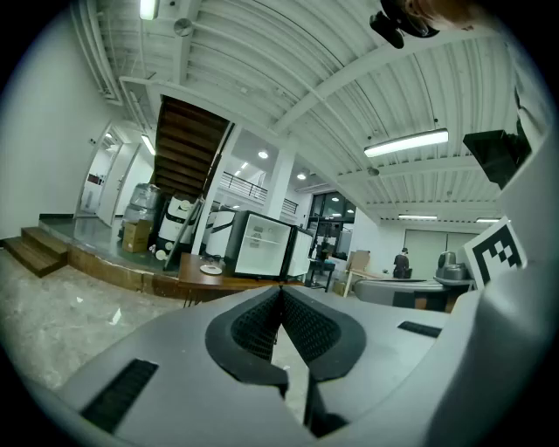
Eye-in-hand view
The depth of the plate at column 210, row 270 is 1.1 metres.
The camera's distance to the point at column 277, row 256 comes out to 1.5 metres.
From the camera's viewpoint, the farther of the point at column 342, row 185 and the point at column 249, row 110 is the point at column 342, row 185.
From where the picture was taken, the point at column 374, row 202 is about 5.1 metres away.
The depth of the point at column 383, row 192 minus the depth of the point at column 344, row 137 comes out to 1.6 metres.
From the plate at column 210, row 270 to the point at column 342, row 185 it is 4.5 metres.
From the viewpoint of this photo, the point at column 203, row 131 is 2.6 metres away.
Measured point to point, the point at column 374, row 202 and the point at column 249, row 110 are 5.8 metres apart.
